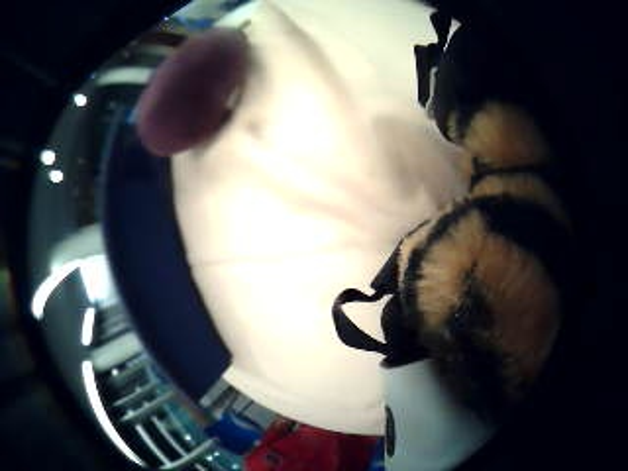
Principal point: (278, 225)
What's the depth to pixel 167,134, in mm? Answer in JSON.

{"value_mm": 79}

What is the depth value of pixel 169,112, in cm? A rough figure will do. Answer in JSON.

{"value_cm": 7}

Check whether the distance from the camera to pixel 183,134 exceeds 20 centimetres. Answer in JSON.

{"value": false}

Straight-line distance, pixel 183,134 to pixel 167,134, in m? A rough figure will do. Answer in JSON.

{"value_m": 0.01}

